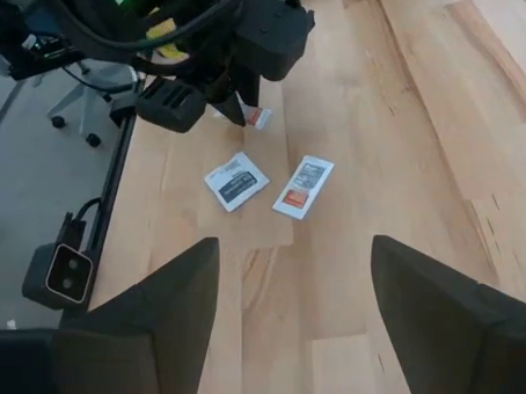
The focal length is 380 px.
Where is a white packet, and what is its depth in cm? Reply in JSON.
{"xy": [308, 179], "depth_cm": 35.0}
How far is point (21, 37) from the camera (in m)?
0.623
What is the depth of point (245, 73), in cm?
34.6
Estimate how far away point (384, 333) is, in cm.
25.6
